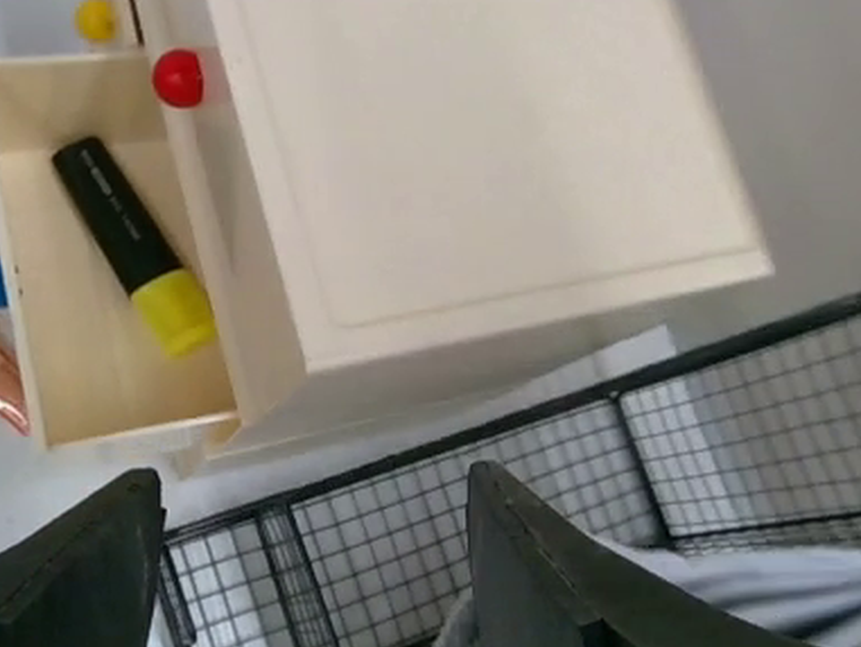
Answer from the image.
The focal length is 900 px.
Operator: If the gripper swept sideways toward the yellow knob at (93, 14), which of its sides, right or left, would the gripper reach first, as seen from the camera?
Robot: right
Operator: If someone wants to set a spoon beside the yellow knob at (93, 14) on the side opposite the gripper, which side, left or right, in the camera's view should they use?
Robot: left
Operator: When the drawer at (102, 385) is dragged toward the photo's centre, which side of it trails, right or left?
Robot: left
